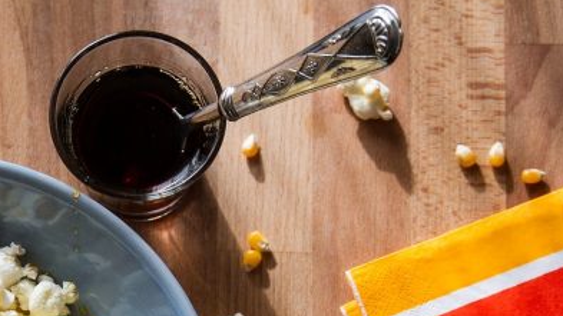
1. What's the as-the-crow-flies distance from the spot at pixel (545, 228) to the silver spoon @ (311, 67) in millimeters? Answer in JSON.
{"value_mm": 163}
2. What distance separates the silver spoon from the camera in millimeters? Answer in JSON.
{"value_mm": 612}
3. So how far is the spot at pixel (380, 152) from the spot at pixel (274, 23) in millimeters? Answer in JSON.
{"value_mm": 74}
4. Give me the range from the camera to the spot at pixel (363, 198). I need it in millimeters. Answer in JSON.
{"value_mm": 713}
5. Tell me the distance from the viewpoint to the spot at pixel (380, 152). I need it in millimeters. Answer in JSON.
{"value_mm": 715}
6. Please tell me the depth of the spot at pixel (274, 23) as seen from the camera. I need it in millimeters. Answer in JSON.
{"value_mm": 713}
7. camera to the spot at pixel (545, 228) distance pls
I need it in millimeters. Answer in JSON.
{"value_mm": 714}
